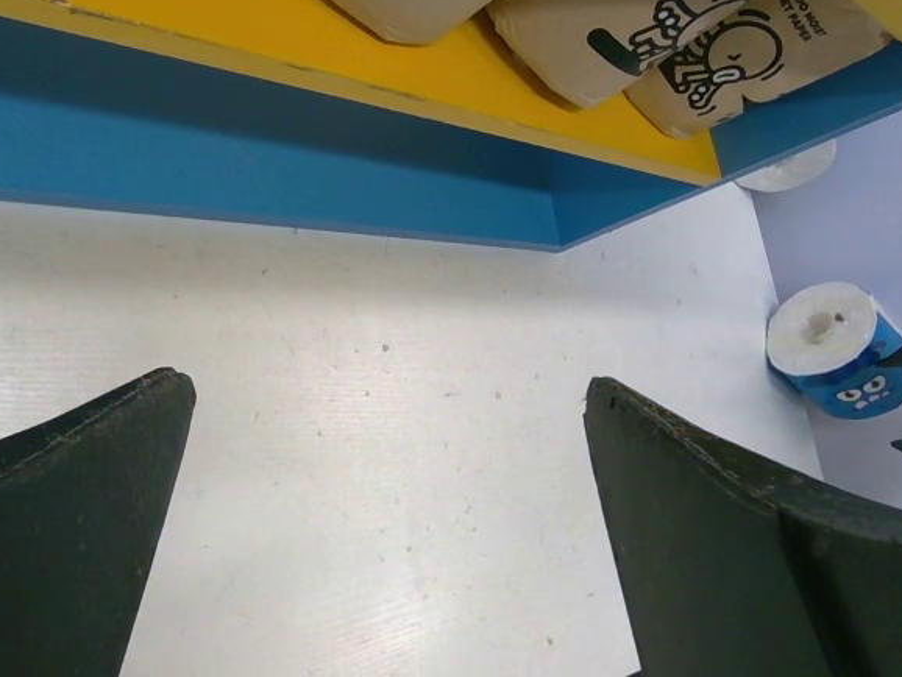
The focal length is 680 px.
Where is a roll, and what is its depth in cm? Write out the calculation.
Position in the image: (832, 334)
Edge pixels: (804, 392), (884, 312)
Apparent size = √((884 − 804)² + (392 − 312)²) = 113 px
Physical size ≈ 10.7 cm
Distance from the camera = focal length × physical size ÷ apparent size = 680 × 10.7 ÷ 113 = 64.4 cm
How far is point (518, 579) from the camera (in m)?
0.418
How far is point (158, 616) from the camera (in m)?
0.288
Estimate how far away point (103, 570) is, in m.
0.108
